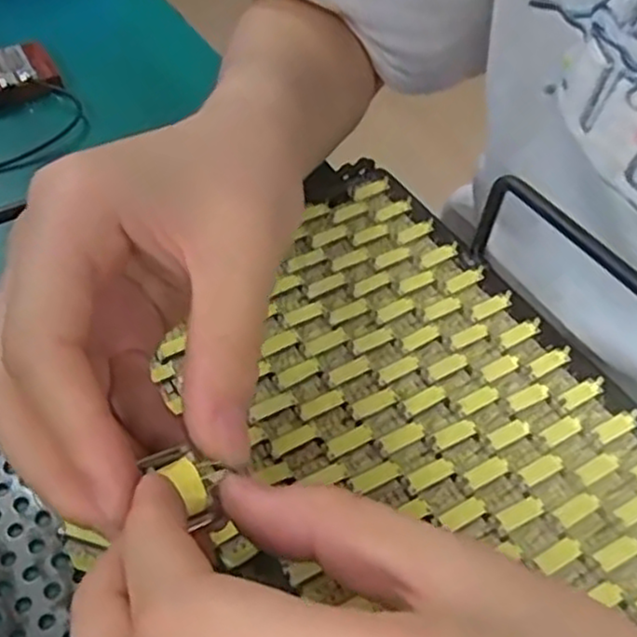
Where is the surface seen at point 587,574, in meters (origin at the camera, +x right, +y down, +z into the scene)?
(0.082, 0.080, 0.239)

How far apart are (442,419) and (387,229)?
99 mm

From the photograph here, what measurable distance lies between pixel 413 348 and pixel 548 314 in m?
0.098

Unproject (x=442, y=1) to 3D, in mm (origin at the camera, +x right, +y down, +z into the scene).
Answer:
(50, -133, 306)

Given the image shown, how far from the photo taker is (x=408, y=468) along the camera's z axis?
0.837 ft

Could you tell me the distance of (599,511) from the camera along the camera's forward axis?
0.827 feet

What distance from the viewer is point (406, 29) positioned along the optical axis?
12.80 inches

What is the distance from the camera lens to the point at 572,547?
242mm

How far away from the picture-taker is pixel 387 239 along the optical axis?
12.87 inches

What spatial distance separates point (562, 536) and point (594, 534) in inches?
0.42

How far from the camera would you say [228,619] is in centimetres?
11.6

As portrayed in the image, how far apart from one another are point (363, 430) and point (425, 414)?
2.4cm

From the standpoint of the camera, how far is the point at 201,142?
0.195 meters

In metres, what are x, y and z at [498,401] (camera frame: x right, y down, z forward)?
(0.065, 0.031, 0.277)

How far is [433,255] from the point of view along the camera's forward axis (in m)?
0.323

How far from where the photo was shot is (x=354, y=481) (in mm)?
250

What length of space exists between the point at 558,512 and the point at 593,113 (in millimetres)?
144
